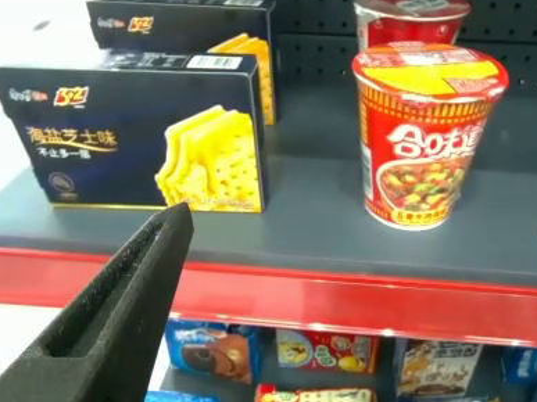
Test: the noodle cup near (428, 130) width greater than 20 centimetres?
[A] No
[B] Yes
A
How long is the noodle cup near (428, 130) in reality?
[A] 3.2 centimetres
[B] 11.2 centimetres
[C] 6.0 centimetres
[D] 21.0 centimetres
B
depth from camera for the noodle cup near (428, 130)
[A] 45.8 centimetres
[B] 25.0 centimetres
B
